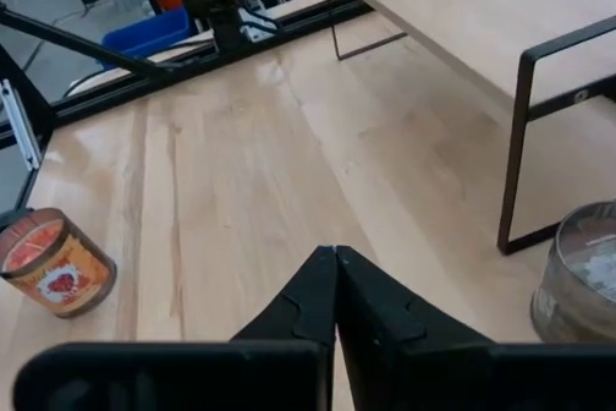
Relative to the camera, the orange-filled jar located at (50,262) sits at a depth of 35.7 centimeters.
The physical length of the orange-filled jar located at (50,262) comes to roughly 11.4 centimeters.
